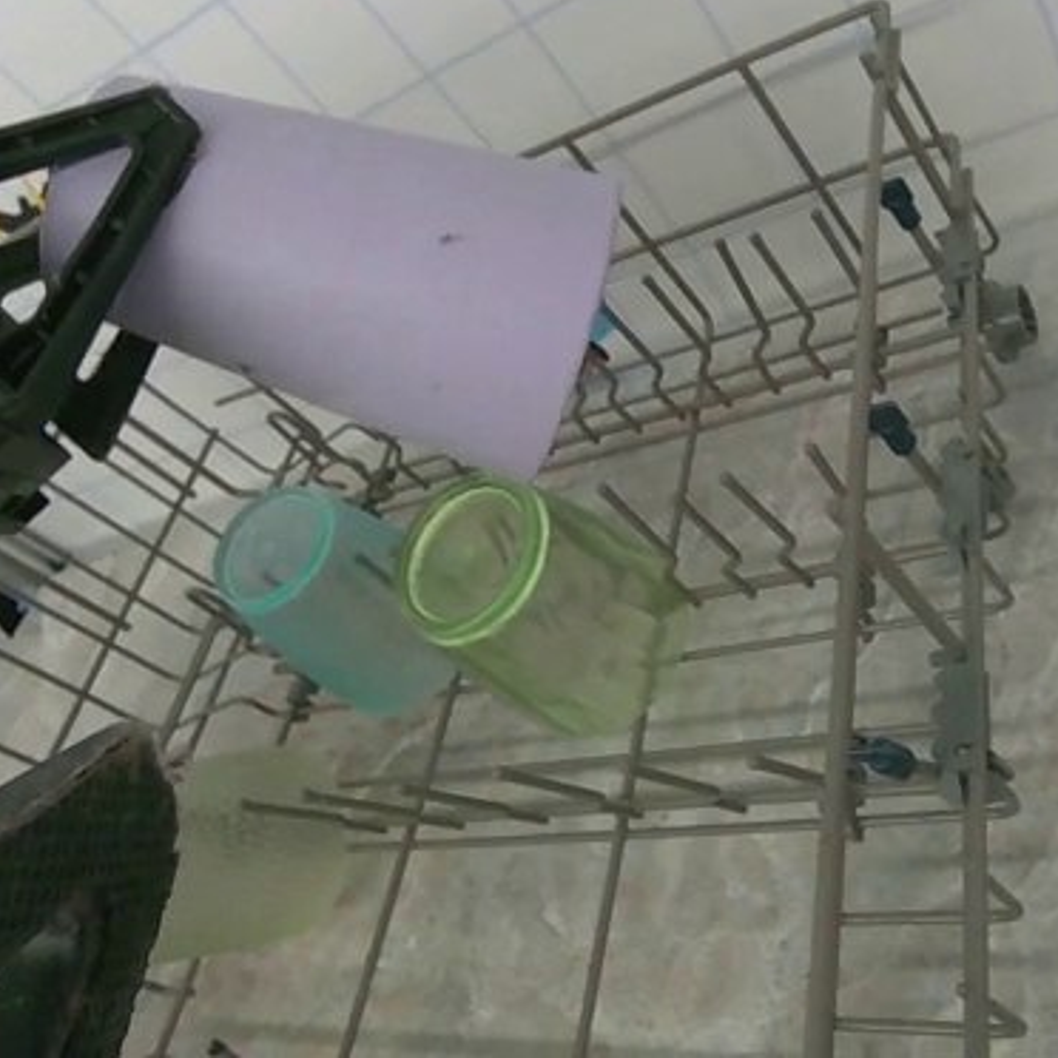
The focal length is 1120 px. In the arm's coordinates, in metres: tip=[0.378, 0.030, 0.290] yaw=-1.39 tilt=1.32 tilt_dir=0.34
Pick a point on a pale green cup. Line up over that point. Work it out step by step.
Pale green cup: at (556, 604)
Going straight down, the gripper lands: right of the image
Gap right in the image: about -0.160 m
Gap up in the image: about 0.180 m
Image right, in the arm's axes = (cos(yaw), sin(yaw)) = (cos(-1.39), sin(-1.39)) = (0.180, -0.984)
Image up, in the arm's axes = (-sin(yaw), cos(yaw)) = (0.984, 0.180)
Move = gap right * image right + gap up * image up = -0.160 * (0.180, -0.984) + 0.180 * (0.984, 0.180) = (0.148, 0.190) m
New position = tip + move = (0.378, 0.030) + (0.148, 0.190) = (0.526, 0.220) m
Length of the move = sqrt(0.148^2 + 0.190^2) = 0.241 m
Lined up before moving (within 0.02 m)? 0.241 >= 0.02, so no
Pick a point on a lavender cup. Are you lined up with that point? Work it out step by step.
Lavender cup: at (365, 274)
Going straight down, the gripper lands: right of the image
Gap right in the image: about -0.104 m
Gap up in the image: about 0.160 m
Image right, in the arm's axes = (cos(yaw), sin(yaw)) = (cos(-1.39), sin(-1.39)) = (0.180, -0.984)
Image up, in the arm's axes = (-sin(yaw), cos(yaw)) = (0.984, 0.180)
Move = gap right * image right + gap up * image up = -0.104 * (0.180, -0.984) + 0.160 * (0.984, 0.180) = (0.139, 0.131) m
New position = tip + move = (0.378, 0.030) + (0.139, 0.131) = (0.517, 0.161) m
Length of the move = sqrt(0.139^2 + 0.131^2) = 0.191 m
Lined up (within 0.02 m)? 0.191 >= 0.02, so no
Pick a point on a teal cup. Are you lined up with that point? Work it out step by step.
Teal cup: at (334, 601)
Going straight down, the gripper lands: right of the image
Gap right in the image: about -0.264 m
Gap up in the image: about 0.212 m
Image right, in the arm's axes = (cos(yaw), sin(yaw)) = (cos(-1.39), sin(-1.39)) = (0.180, -0.984)
Image up, in the arm's axes = (-sin(yaw), cos(yaw)) = (0.984, 0.180)
Move = gap right * image right + gap up * image up = -0.264 * (0.180, -0.984) + 0.212 * (0.984, 0.180) = (0.161, 0.298) m
New position = tip + move = (0.378, 0.030) + (0.161, 0.298) = (0.539, 0.328) m
Length of the move = sqrt(0.161^2 + 0.298^2) = 0.339 m
Lined up (within 0.02 m)? 0.339 >= 0.02, so no
